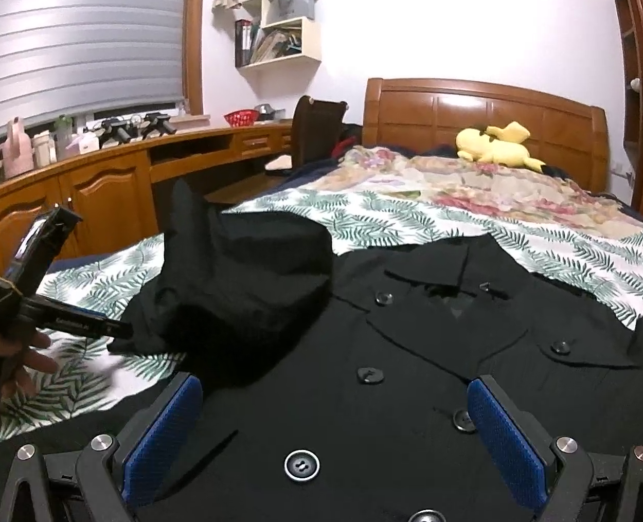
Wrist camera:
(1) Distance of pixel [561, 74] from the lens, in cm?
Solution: 119.4 cm.
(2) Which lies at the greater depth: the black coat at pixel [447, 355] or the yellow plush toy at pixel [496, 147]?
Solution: The yellow plush toy.
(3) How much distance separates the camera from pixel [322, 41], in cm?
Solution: 178.7 cm.
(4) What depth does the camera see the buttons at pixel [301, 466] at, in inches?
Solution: 7.0 in.
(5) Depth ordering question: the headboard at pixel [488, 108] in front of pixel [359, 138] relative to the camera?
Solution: Yes.
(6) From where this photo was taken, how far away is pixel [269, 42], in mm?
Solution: 1750 mm.
